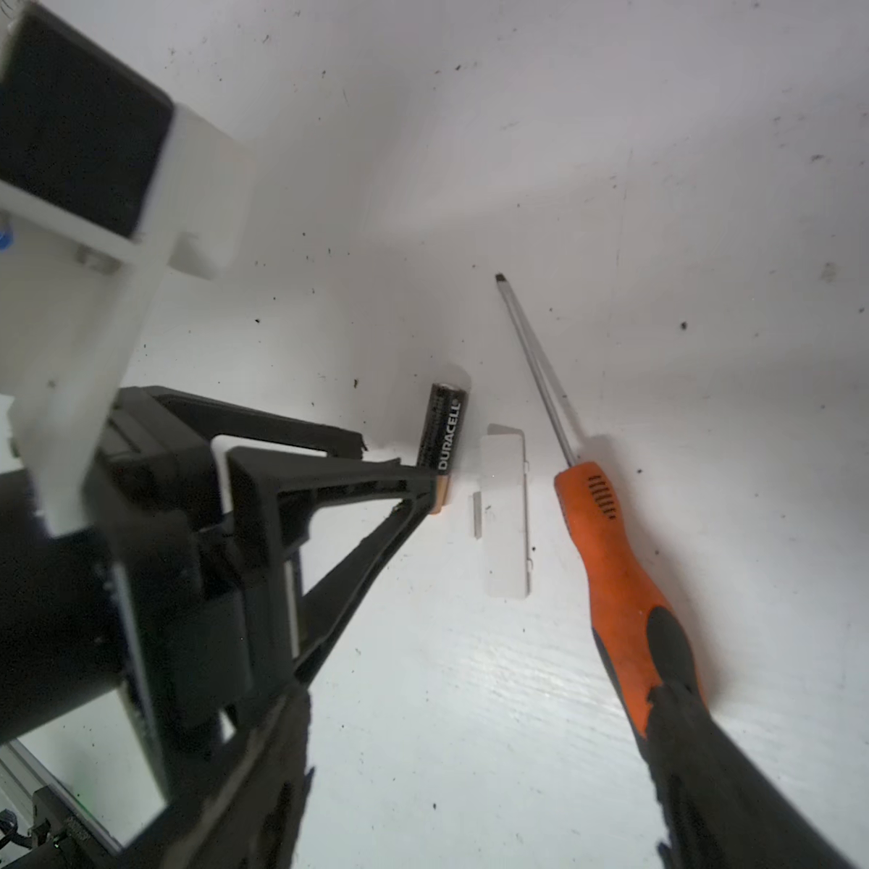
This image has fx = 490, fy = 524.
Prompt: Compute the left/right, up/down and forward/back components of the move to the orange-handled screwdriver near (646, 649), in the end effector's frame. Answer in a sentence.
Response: It's 4.8cm to the right, 2.2cm down and 3.3cm forward in the gripper's frame.

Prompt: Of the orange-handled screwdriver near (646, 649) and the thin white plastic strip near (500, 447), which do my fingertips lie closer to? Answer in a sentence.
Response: It's the orange-handled screwdriver.

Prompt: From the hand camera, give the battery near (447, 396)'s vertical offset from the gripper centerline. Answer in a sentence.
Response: Move 1.4cm up.

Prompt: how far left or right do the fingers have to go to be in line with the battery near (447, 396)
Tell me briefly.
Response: Approximately 1.0cm to the left.

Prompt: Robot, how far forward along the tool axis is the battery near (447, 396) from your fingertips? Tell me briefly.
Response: Roughly 11.4cm.

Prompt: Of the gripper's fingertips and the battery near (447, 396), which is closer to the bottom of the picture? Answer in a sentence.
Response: The gripper's fingertips are nearer the bottom of the picture than the battery near (447, 396).

